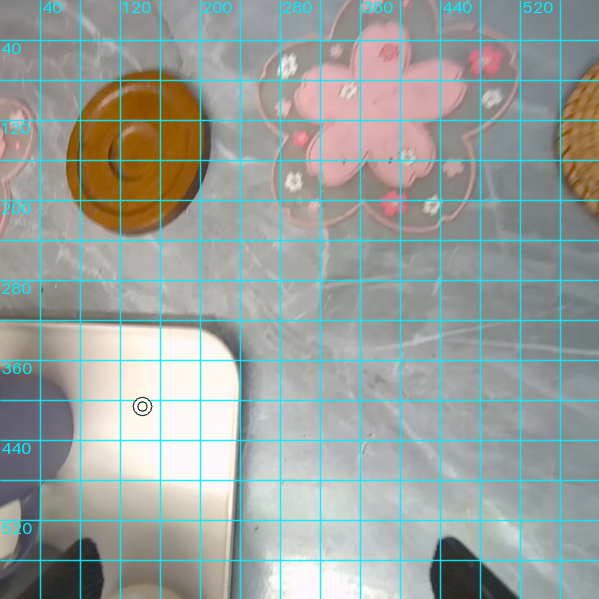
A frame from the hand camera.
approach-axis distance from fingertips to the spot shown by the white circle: 15.5 cm
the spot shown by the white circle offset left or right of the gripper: Left: 7.9 cm
